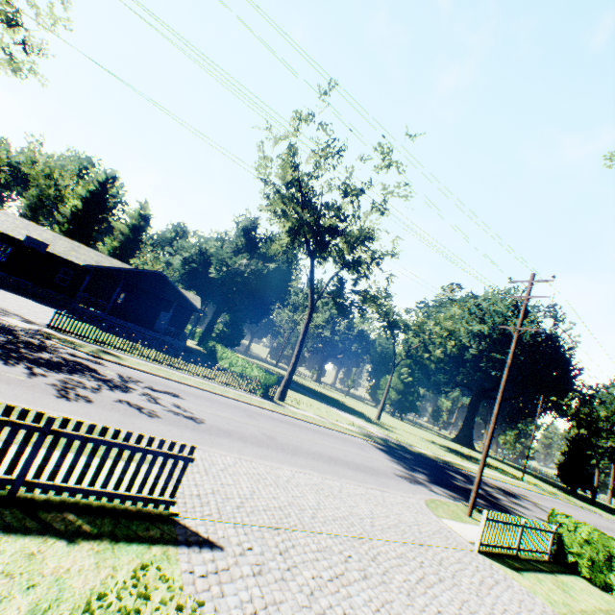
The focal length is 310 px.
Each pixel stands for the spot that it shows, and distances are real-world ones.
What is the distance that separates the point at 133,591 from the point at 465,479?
26358mm

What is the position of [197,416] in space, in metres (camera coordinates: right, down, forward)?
(-4.44, 4.41, 12.42)

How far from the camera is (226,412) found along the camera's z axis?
14914 millimetres

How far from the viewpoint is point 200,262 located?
48312mm

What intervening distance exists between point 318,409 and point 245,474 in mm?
22569

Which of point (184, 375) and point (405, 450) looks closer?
point (184, 375)

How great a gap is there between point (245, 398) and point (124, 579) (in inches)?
645

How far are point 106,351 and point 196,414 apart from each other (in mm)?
8508

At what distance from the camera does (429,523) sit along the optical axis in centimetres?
1075

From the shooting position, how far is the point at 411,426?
6781cm

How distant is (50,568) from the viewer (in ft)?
12.7

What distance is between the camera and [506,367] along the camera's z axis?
14.7 m

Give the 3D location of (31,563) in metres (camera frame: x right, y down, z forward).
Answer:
(-3.43, 3.18, 3.82)

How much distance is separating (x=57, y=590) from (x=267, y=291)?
154ft

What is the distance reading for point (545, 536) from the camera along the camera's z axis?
1227cm

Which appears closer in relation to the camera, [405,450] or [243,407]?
[243,407]

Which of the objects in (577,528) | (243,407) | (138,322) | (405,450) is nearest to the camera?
(577,528)

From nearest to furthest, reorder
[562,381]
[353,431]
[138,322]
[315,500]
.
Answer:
1. [315,500]
2. [353,431]
3. [138,322]
4. [562,381]

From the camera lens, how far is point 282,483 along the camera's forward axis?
29.7 feet

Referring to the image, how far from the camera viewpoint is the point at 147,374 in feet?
53.8

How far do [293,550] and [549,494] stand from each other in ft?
155

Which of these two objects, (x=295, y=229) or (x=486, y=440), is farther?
(x=295, y=229)

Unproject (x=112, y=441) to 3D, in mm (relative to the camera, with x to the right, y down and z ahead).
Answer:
(-3345, 2304, 5285)
